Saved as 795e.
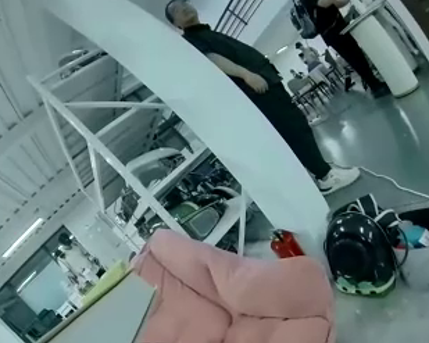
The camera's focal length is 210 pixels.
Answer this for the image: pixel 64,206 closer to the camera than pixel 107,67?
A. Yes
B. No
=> B
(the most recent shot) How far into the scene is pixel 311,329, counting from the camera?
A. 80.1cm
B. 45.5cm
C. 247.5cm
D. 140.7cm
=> B
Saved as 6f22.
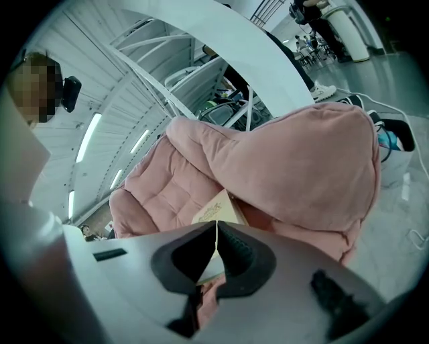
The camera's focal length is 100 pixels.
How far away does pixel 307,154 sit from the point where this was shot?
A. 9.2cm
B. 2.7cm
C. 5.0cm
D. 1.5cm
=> A
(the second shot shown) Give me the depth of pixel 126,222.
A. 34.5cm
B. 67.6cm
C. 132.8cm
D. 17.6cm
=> A
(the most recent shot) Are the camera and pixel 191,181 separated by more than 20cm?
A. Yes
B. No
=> A
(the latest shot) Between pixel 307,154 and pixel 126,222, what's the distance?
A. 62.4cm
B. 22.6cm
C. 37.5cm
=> A
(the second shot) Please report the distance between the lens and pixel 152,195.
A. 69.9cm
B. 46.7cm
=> B
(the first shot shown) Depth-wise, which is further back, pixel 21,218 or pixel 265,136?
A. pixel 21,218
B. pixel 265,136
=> A
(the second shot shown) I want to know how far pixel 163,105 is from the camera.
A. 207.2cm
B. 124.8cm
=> B
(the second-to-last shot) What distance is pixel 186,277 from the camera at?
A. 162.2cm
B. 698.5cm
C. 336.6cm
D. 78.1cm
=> D
